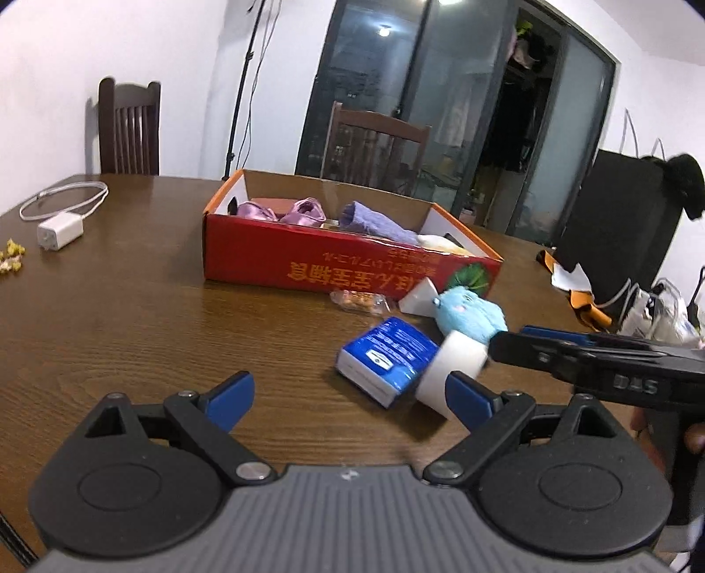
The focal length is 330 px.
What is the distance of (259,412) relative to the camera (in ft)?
0.658

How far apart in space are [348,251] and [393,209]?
254 millimetres

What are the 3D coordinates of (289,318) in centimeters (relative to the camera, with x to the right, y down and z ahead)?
(-5.6, 2.2, 29.3)

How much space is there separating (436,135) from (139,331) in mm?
2232

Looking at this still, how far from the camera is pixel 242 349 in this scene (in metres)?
0.245

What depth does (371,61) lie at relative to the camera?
5.503ft

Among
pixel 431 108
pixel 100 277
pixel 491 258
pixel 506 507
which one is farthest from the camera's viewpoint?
pixel 431 108

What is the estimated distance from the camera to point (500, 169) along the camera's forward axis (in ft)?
10.637

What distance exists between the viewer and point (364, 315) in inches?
12.81

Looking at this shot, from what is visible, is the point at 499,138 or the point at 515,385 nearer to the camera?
the point at 515,385

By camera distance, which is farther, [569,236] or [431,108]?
[431,108]

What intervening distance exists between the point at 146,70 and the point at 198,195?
71.5 cm

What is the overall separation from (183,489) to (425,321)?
311mm

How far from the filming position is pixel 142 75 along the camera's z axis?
72.0 cm

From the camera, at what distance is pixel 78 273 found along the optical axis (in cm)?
26.1

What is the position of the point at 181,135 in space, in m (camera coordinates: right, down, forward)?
(-0.819, -0.771, 1.304)

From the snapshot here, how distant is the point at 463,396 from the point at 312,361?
15.6 cm

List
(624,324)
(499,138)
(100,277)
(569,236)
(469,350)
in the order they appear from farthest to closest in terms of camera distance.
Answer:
(499,138) > (569,236) > (624,324) > (100,277) > (469,350)

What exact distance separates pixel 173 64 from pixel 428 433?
4.735ft

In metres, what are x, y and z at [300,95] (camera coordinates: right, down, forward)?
(-0.292, -1.147, 1.635)

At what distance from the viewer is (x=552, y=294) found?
52.1 centimetres

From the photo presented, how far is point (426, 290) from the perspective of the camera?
0.338m

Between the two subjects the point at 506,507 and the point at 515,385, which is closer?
the point at 506,507
